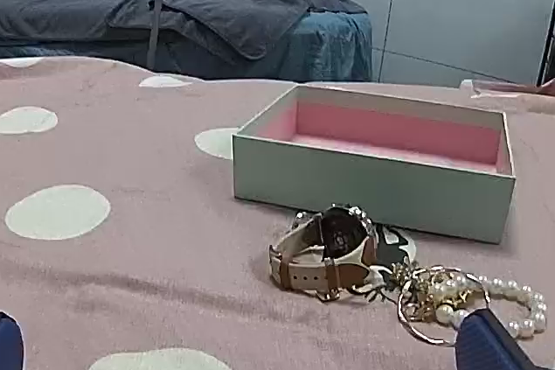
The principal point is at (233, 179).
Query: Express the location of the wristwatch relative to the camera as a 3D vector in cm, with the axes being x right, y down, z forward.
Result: (6.1, 4.6, 32.1)
